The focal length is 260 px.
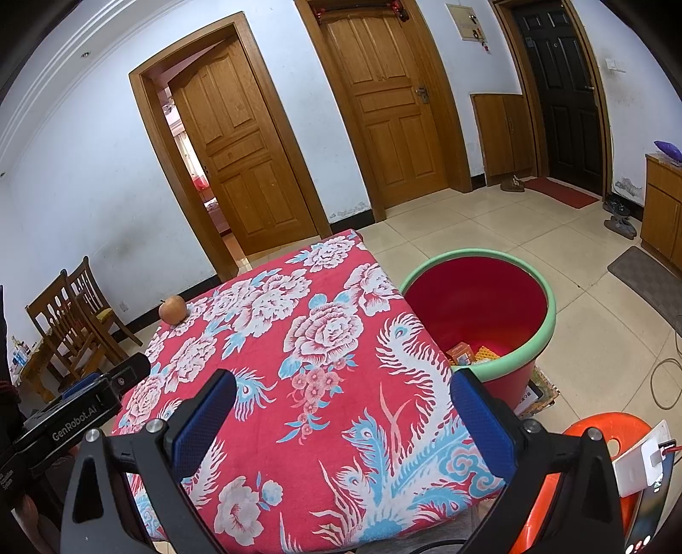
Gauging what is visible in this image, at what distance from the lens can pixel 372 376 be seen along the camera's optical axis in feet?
0.862

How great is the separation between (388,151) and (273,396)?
2.181 meters

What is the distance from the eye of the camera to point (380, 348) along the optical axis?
289 mm

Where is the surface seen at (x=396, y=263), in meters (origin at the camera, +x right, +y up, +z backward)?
(0.311, 0.186, -1.465)

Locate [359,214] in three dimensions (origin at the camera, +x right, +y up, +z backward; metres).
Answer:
(0.133, 0.634, -1.965)

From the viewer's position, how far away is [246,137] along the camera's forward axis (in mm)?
1705

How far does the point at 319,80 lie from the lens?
53.34 inches

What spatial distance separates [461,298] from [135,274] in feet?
7.886

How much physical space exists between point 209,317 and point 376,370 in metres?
0.382

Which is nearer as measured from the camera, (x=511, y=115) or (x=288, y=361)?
(x=288, y=361)

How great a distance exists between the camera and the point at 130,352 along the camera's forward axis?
1.718m

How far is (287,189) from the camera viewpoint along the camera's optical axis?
196.4cm

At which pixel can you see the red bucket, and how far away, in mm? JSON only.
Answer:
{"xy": [481, 307], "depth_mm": 447}

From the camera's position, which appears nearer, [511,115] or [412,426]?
[412,426]

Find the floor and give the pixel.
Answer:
[575,298]

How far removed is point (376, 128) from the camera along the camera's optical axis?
1808mm

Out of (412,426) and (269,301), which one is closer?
(412,426)

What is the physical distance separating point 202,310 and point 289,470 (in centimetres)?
44.7

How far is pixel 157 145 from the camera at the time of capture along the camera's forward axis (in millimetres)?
1303
